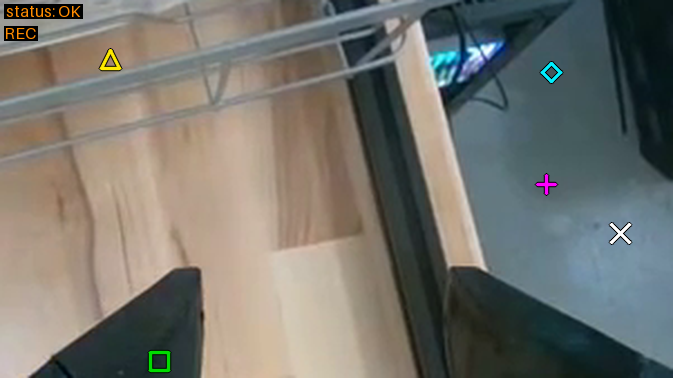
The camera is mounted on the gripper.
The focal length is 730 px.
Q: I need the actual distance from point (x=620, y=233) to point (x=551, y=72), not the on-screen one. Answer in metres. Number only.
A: 0.29
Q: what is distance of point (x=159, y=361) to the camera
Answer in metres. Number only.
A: 0.08
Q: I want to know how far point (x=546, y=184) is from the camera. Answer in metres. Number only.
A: 1.23
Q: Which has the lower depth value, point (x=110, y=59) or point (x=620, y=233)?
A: point (x=110, y=59)
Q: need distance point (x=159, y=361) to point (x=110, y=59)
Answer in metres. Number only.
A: 0.28
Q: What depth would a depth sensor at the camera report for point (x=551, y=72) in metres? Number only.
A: 1.27
